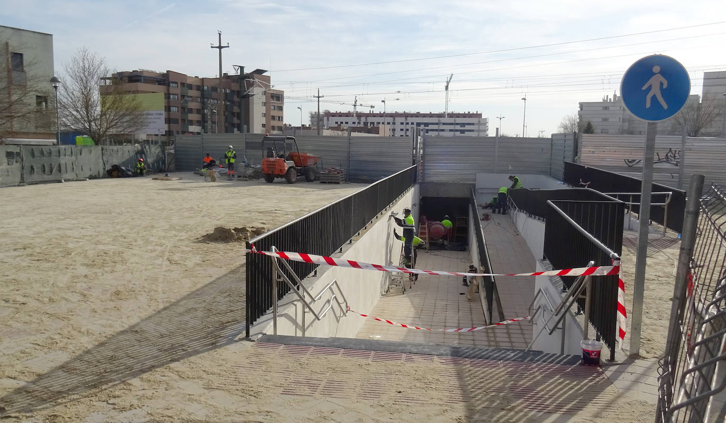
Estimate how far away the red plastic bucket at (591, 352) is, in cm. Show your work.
Endpoints: (591, 340), (591, 365)
Actual size: about 22.6 cm
Size in pixels = 365 - 340 = 25 px
Focal length: about 520 px
Depth = focal length * actual size / size in pixels = 520 * 22.6 / 25 = 470.1 cm
